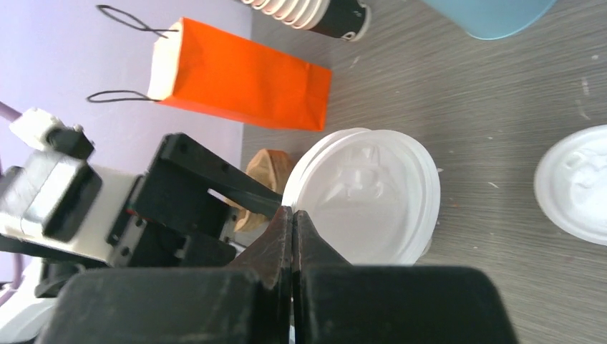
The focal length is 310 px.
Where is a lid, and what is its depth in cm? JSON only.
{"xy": [572, 168], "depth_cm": 25.2}
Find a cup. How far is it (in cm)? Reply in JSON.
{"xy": [492, 19], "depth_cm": 30.0}
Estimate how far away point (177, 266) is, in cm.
22.1
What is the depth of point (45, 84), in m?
0.663
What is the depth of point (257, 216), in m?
0.625
